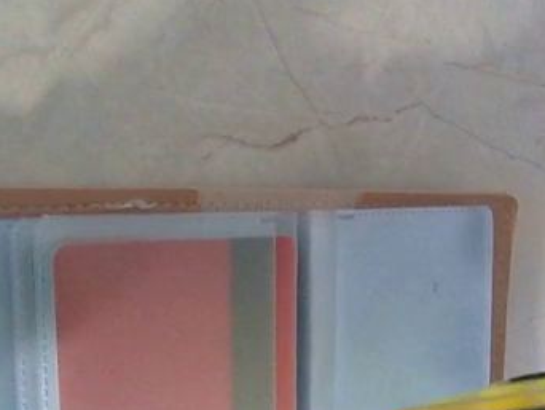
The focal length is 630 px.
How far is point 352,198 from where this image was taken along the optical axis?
167mm

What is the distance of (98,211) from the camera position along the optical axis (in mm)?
127

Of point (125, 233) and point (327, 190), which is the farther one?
point (327, 190)

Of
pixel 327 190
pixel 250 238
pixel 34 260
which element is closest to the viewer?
pixel 34 260

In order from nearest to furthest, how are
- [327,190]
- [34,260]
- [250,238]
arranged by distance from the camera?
[34,260], [250,238], [327,190]

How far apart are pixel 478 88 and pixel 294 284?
93mm

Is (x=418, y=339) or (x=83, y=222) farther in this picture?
(x=418, y=339)

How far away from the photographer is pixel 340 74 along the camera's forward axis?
16.5 cm

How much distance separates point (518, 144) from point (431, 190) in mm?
43

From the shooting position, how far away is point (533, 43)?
8.13 inches

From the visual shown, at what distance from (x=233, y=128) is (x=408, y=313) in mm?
66

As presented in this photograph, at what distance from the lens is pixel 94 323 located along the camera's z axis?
121 millimetres

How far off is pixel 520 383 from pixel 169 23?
0.113 meters

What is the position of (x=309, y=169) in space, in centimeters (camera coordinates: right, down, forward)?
(1.0, -0.9, 16.0)

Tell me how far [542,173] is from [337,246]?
0.101 m

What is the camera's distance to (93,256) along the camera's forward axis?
122 mm

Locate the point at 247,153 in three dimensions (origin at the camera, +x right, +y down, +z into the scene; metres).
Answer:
(-0.006, -0.012, 0.151)

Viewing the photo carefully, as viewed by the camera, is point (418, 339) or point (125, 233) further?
point (418, 339)

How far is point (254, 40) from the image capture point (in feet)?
0.498

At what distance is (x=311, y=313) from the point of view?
0.147m

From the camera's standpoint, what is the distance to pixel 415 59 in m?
0.179

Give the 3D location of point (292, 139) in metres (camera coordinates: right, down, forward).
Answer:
(0.005, -0.016, 0.157)
